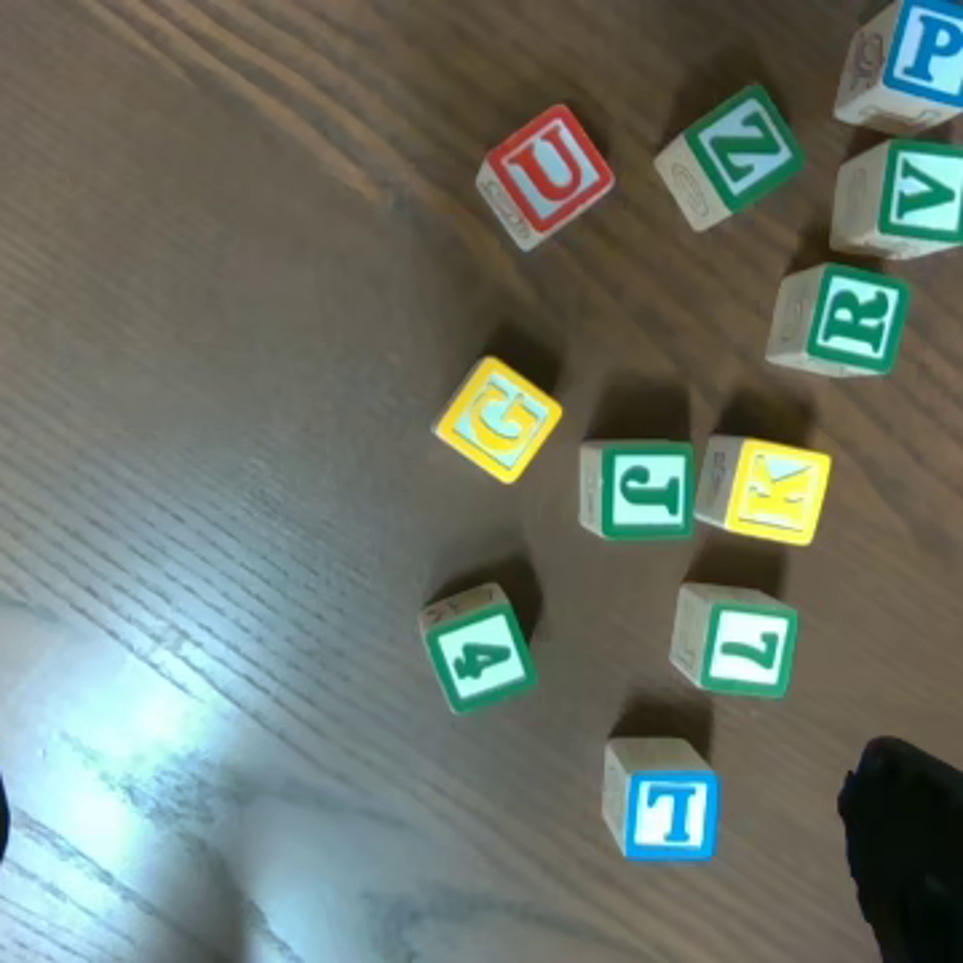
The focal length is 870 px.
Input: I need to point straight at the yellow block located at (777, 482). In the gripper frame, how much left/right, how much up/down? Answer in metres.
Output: 0.114 m right and 0.048 m down.
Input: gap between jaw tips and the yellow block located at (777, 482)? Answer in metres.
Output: 0.216 m.
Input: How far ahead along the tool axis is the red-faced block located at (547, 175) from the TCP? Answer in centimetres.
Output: 20.9 cm.
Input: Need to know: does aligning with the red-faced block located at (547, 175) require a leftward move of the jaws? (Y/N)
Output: N.
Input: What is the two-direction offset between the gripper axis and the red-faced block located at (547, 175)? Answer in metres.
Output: 0.039 m right and 0.040 m up.
